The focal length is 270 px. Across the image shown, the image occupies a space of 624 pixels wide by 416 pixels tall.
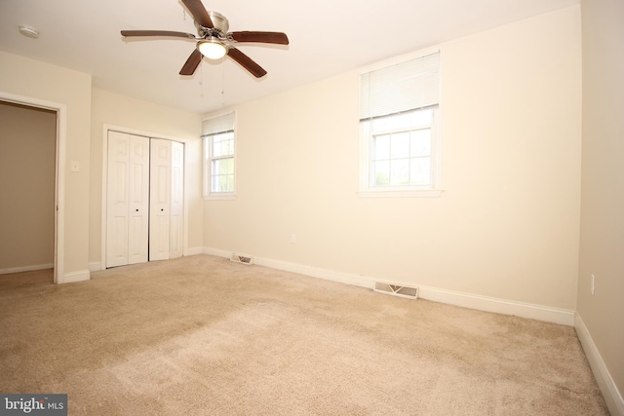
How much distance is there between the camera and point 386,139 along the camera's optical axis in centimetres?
327

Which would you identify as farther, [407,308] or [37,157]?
[37,157]

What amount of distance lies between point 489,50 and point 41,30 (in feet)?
14.6

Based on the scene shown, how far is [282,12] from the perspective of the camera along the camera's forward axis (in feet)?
7.85

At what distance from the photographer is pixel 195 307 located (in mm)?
2633

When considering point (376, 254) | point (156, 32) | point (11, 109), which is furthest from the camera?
point (11, 109)

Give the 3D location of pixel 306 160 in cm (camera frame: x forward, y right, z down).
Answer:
(389, -8, -70)

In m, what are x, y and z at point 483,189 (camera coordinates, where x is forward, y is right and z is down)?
(2.60, 1.66, -0.18)

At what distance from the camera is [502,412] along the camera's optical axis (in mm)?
1306

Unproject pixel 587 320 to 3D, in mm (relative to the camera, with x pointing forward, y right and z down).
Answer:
(1874, 1929, 785)

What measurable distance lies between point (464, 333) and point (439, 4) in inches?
108

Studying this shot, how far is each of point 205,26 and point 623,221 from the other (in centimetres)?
279

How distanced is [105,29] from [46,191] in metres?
3.12

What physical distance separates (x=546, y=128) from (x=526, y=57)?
0.67m

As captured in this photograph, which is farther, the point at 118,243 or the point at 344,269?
the point at 118,243

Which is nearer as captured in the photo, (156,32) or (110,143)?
(156,32)

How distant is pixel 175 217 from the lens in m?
5.06

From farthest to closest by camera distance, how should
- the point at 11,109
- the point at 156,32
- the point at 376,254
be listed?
1. the point at 11,109
2. the point at 376,254
3. the point at 156,32

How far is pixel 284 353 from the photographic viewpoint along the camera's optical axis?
5.96 ft

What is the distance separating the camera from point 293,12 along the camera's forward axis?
7.86 feet

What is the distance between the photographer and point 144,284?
3.35 metres

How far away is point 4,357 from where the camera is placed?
172cm

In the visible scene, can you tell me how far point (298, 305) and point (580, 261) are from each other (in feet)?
7.94
